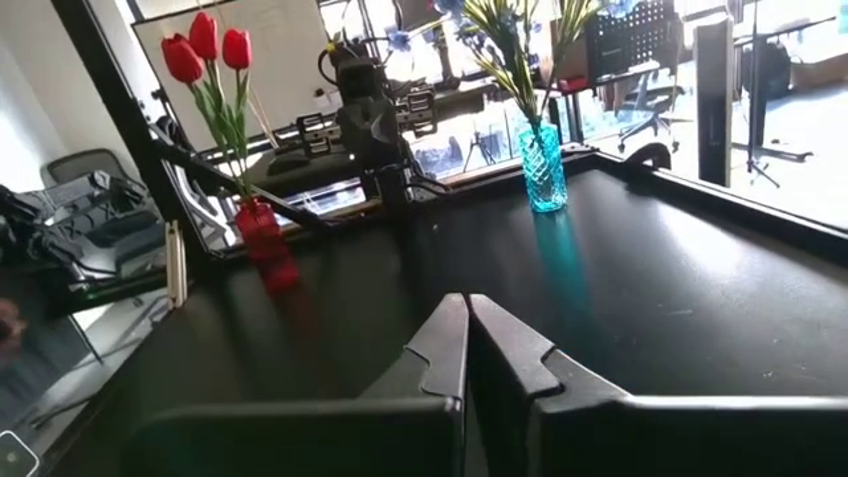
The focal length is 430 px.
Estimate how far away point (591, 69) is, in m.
2.218
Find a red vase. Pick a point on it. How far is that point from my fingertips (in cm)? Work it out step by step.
Where the fingertips would meet: at (473, 312), depth ≈ 10.9 cm
Red vase: at (257, 225), depth ≈ 59.5 cm
Forward = object depth - fingertip depth = 59.5 - 10.9 = 48.6 cm
Right of the fingertips ≈ -25.1 cm
Down from the fingertips ≈ -3.7 cm
Distance = √(forward² + right² + down²) = √(48.6² + (-25.1)² + (-3.7)²) = 54.8 cm
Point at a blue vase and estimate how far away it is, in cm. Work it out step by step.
Position in the image: (539, 154)
Opposite edges: (537, 134), (549, 211)
Size in pixels = √((549 - 537)² + (211 - 134)²) = 78 px
Actual size ≈ 11.2 cm
Distance from the camera = focal length × actual size / size in pixels = 430 × 11.2 / 78 = 61.7 cm
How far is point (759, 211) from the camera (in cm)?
44.3
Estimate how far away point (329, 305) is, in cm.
52.8
